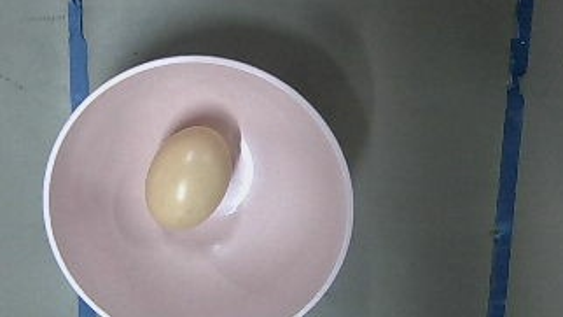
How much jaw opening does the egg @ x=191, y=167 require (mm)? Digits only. 42
